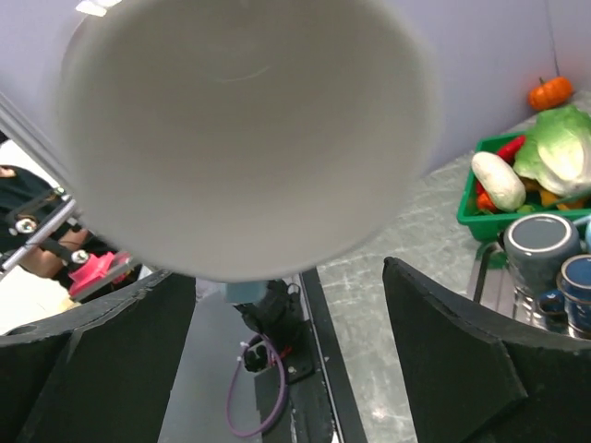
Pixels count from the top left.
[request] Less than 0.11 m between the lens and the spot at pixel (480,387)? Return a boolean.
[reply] true
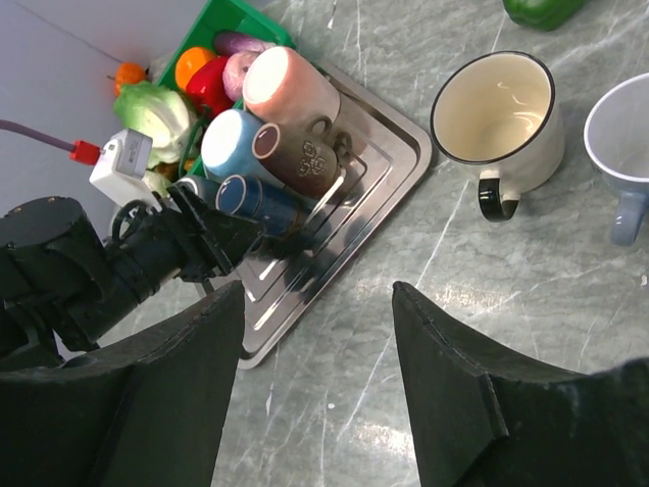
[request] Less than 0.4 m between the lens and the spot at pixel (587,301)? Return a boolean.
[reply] true
